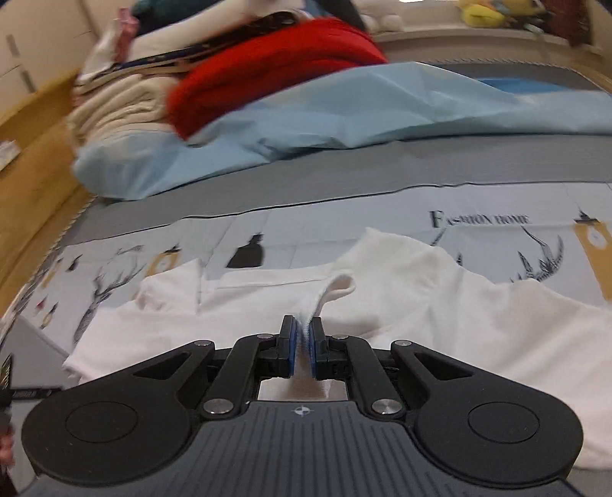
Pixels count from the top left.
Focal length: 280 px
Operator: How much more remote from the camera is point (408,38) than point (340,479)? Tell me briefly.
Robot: Approximately 28.2 in.
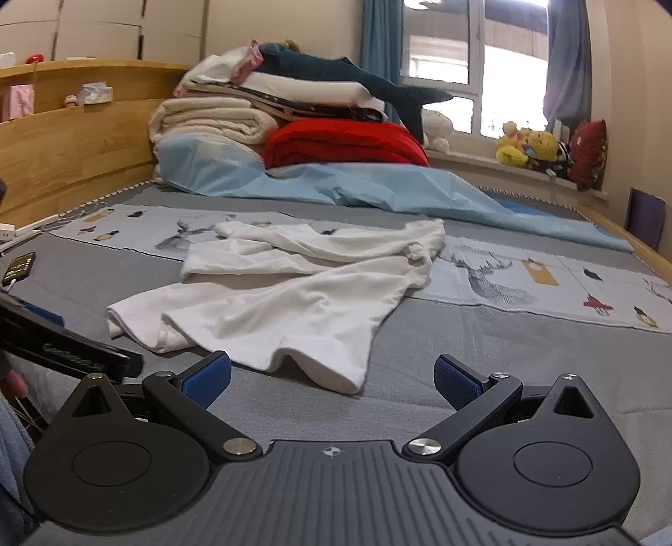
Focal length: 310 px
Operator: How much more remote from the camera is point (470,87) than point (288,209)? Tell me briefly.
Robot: Approximately 39.3 in.
